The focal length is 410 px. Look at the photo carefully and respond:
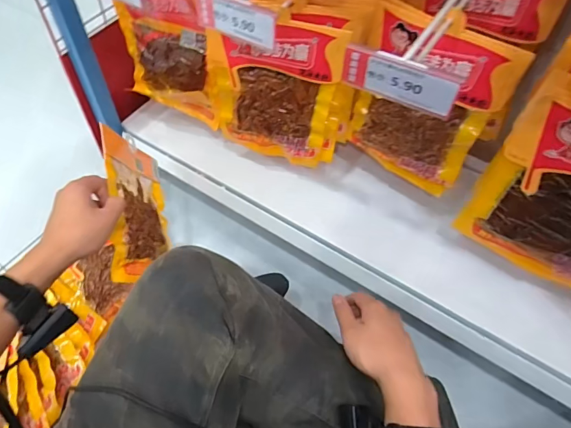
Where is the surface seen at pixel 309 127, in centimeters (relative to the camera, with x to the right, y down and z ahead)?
(3.2, -12.5, 60.7)

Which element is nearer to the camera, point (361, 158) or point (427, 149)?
point (427, 149)

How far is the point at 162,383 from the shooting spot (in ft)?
1.38

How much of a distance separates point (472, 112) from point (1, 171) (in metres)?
1.20

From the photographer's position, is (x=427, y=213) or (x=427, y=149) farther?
(x=427, y=213)

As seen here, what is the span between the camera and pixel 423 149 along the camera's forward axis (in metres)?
0.58

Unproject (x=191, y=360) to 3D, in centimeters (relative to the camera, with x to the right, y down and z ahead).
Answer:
(-10.2, 15.8, 43.3)

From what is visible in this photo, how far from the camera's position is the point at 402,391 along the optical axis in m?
0.43

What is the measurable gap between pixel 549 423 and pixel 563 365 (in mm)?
120

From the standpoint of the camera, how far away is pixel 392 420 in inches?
16.65

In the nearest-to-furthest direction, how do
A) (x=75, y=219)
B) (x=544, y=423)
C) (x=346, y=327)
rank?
(x=75, y=219), (x=346, y=327), (x=544, y=423)

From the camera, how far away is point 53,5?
1.829ft

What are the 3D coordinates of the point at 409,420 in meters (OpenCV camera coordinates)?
(0.116, 0.199, 0.416)

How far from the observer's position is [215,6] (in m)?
0.41

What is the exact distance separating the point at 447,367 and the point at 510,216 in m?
0.29

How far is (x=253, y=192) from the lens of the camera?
0.71m

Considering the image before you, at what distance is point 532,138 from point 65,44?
2.103ft

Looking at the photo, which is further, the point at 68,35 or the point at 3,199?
the point at 3,199

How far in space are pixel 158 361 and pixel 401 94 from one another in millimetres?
355

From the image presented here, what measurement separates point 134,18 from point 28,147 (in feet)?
2.58

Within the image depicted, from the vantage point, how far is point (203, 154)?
74.1 centimetres

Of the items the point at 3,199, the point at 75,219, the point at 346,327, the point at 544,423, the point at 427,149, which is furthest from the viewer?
the point at 3,199

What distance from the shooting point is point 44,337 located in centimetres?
42.7
